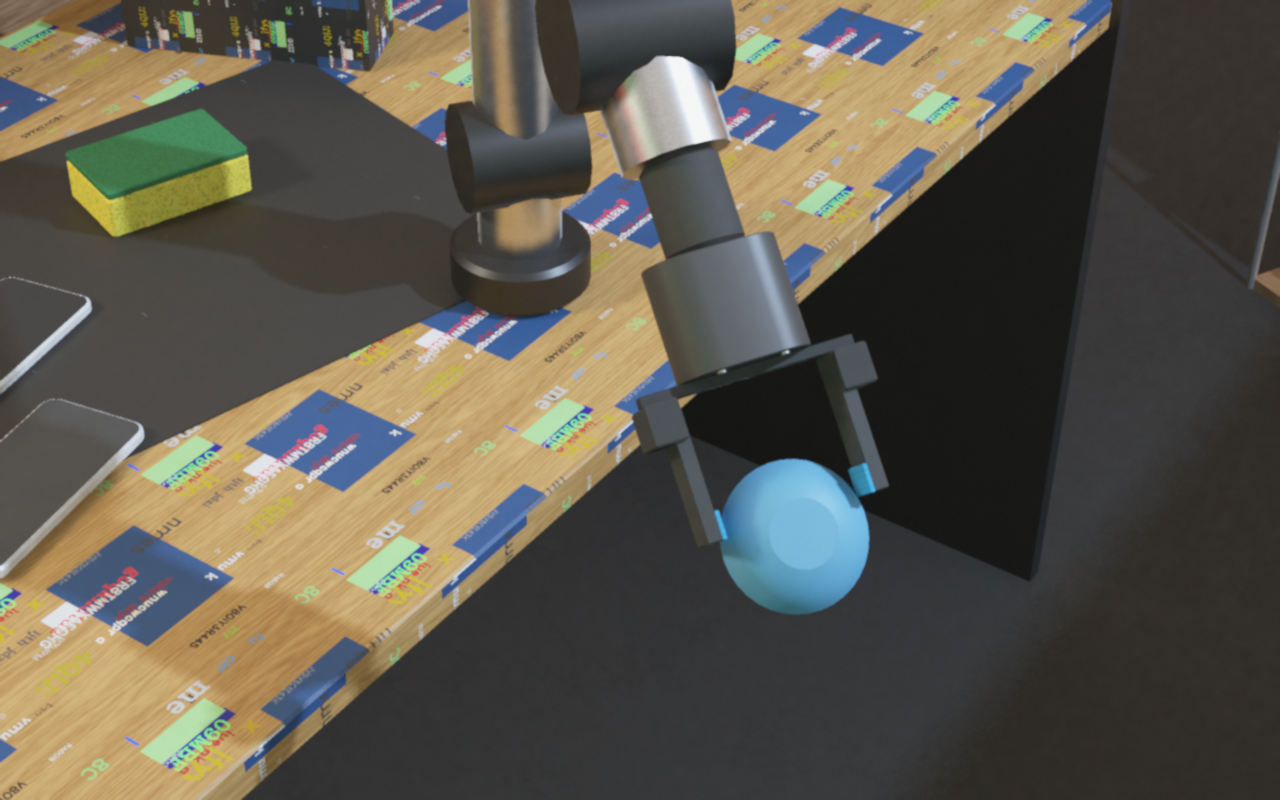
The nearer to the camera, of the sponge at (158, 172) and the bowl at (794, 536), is the bowl.
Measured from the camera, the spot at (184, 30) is 179 cm away.
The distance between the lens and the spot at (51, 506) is 132 cm.
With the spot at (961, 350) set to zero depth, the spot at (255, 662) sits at -97 cm.
